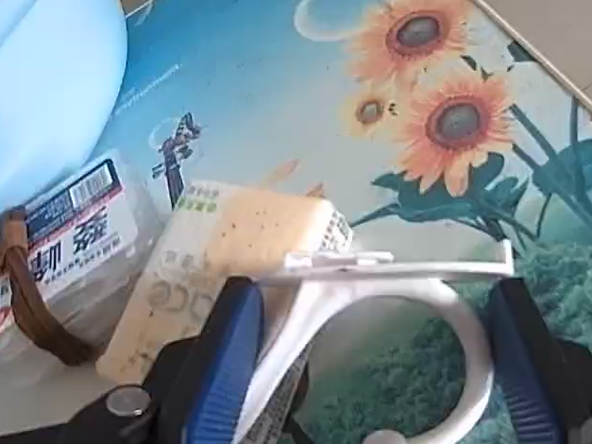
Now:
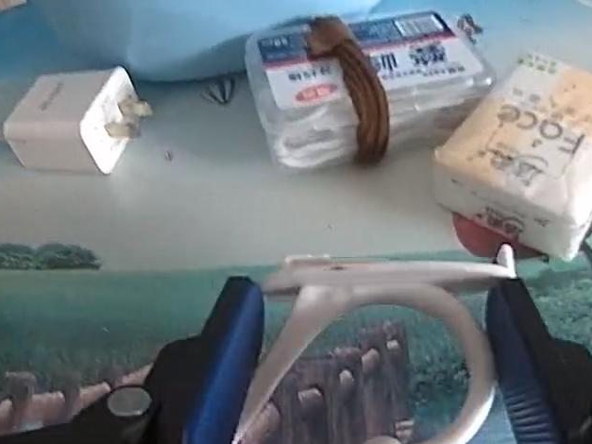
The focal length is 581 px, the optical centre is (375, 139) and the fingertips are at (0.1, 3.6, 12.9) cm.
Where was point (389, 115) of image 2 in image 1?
[61, 324]
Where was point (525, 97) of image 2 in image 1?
[178, 263]
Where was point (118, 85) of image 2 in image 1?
out of view
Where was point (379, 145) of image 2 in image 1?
[73, 351]
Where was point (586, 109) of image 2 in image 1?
[245, 258]
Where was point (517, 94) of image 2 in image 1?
[170, 260]
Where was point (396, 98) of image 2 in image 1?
[67, 298]
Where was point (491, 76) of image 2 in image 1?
[153, 234]
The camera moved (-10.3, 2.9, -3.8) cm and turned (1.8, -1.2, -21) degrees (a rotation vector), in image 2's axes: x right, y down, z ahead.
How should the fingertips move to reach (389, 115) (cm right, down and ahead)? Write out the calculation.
In image 1: (61, 324)
Lens distortion: too large to triangulate
Depth by eye ≈ 17.8 cm
Right of the camera = (x − centre x) × depth ÷ focal length = (389 − 375) × 17.8 ÷ 581 = 0.4 cm
Down from the camera = (y − centre y) × depth ÷ focal length = (115 − 139) × 17.8 ÷ 581 = -0.7 cm
From the fingertips = (right, down, depth) − fingertips = (0.4, -0.7, 17.8) − (0.1, 3.6, 12.9) = (0.3, -4.3, 4.9) cm
Between the fingers? no
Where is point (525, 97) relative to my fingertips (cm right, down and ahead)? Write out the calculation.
In image 1: (178, 263)
Lens distortion: large, but it mostly cancels out here
With the camera's turn undone = (178, 263) rotated by (-1.8, 1.2, 21) degrees = (156, 204)
Parallax in x = 156 − 525 = -369 px
Pixels from centre = 156 − 375 = -219 px
Depth = (focal length × move right − pixels from centre × move ahead) ÷ parallax = (581 × (-10.3) − (-219) × (-3.8)) ÷ (-369) = (-5984.3 − 832.2) ÷ (-369) = -6816.5 ÷ (-369) = 18.5 cm
Right of the camera = (x − centre x) × depth ÷ focal length = (525 − 375) × 18.5 ÷ 581 = 4.8 cm
Down from the camera = (y − centre y) × depth ÷ focal length = (97 − 139) × 18.5 ÷ 581 = -1.3 cm
From the fingertips = (right, down, depth) − fingertips = (4.8, -1.3, 18.5) − (0.1, 3.6, 12.9) = (4.7, -4.9, 5.6) cm
Between the fingers? no
